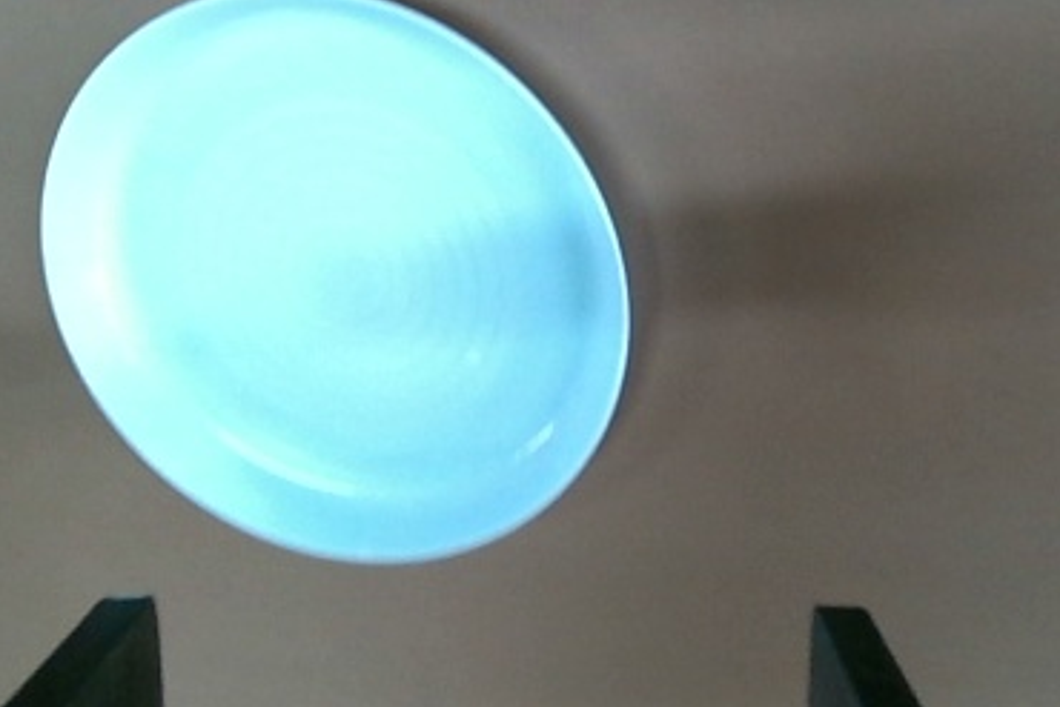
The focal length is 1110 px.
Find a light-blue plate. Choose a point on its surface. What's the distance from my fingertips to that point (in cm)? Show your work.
Where the fingertips would meet: at (495, 633), depth ~ 16.4 cm
Light-blue plate: at (336, 267), depth ~ 34.5 cm
Forward = object depth - fingertip depth = 34.5 - 16.4 = 18.1 cm
Right of the fingertips ~ -6.1 cm
Down from the fingertips ~ -4.8 cm
Distance = sqrt(forward**2 + right**2 + down**2) = sqrt(18.1**2 + (-6.1)**2 + (-4.8)**2) = 19.7 cm
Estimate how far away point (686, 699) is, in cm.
38.0
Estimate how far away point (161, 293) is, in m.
0.361
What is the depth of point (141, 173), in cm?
34.4
